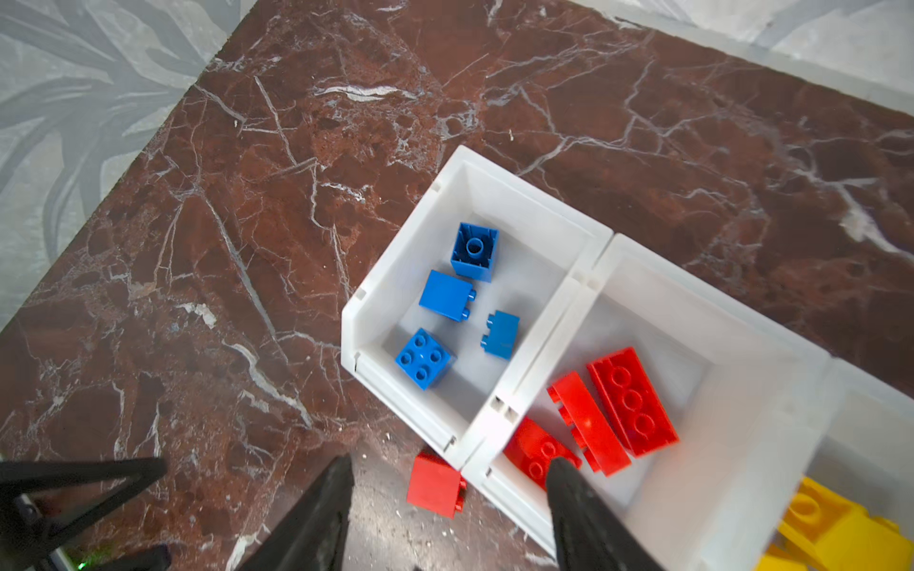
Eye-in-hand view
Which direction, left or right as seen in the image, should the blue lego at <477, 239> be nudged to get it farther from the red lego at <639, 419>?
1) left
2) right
1
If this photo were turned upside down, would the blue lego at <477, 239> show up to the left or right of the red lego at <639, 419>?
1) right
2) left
1
